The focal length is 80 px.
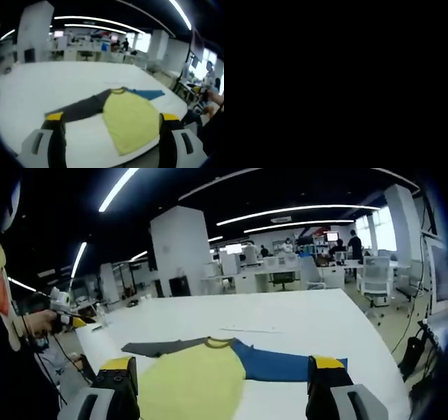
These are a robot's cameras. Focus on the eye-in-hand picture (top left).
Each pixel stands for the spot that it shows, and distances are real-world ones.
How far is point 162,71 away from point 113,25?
16.709ft

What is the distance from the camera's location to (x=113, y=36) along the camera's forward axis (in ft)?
15.810

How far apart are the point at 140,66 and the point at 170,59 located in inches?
128.10

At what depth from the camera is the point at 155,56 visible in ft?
12.723

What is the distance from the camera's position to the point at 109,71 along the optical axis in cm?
91.8

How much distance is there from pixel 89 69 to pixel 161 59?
4366 mm

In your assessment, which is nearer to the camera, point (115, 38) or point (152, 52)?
point (152, 52)

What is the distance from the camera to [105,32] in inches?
213.33

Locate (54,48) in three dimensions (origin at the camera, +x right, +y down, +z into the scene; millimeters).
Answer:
(-1777, -1084, 1836)

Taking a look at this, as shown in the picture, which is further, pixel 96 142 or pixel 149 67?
pixel 149 67

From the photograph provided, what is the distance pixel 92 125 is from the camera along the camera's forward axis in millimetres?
322

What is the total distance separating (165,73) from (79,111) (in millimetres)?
5585

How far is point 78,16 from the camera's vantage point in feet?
10.186

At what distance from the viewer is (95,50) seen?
94.57 inches

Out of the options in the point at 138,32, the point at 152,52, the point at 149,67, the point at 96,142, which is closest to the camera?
the point at 96,142

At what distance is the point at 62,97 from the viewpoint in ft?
1.381

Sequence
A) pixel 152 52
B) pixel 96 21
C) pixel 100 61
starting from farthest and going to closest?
pixel 96 21 → pixel 152 52 → pixel 100 61

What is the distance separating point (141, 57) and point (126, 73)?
2.040 meters

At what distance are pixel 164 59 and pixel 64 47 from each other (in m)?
5.556

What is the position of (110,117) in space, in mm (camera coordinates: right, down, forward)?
(-8, 169, 377)

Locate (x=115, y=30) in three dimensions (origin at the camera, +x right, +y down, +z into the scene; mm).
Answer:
(303, -4348, 5564)

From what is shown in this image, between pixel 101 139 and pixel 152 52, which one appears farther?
pixel 152 52

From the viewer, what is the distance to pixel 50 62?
0.843 meters
